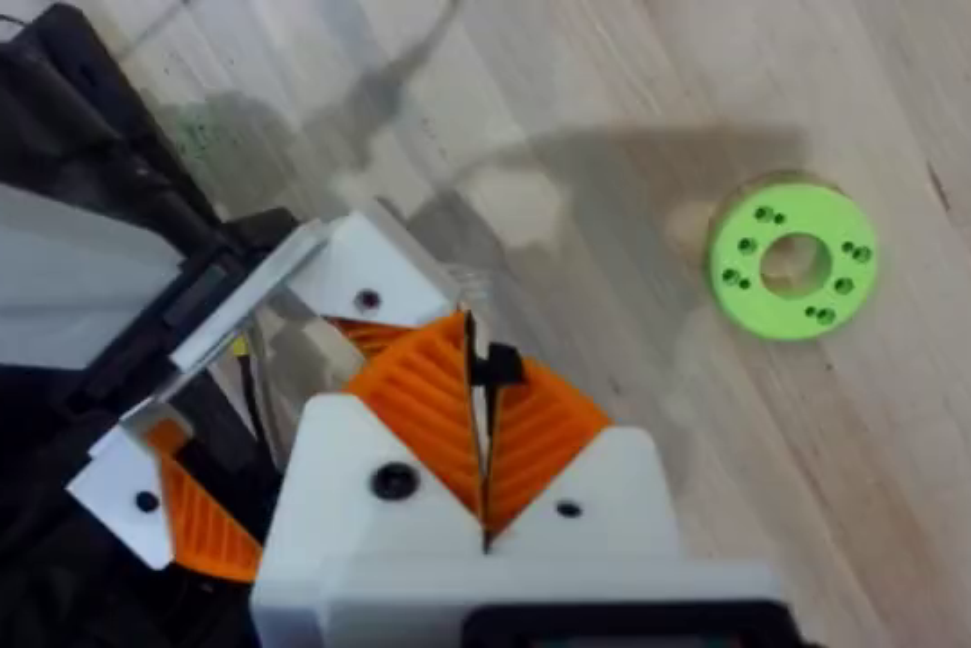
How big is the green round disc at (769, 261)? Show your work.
True size: about 8.8 cm
Opposite edges: (709, 261), (876, 261)
Size in the image = 876 - 709 = 167 px
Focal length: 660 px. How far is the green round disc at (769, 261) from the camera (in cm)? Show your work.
Distance = focal length * true size / size in the image = 660 * 8.8 / 167 = 34.8 cm
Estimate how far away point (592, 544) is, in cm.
12.2
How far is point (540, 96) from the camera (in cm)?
38.0
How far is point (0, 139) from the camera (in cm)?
22.0
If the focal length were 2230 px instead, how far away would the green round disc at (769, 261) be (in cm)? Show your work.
Distance = focal length * true size / size in the image = 2230 * 8.8 / 167 = 117.5 cm
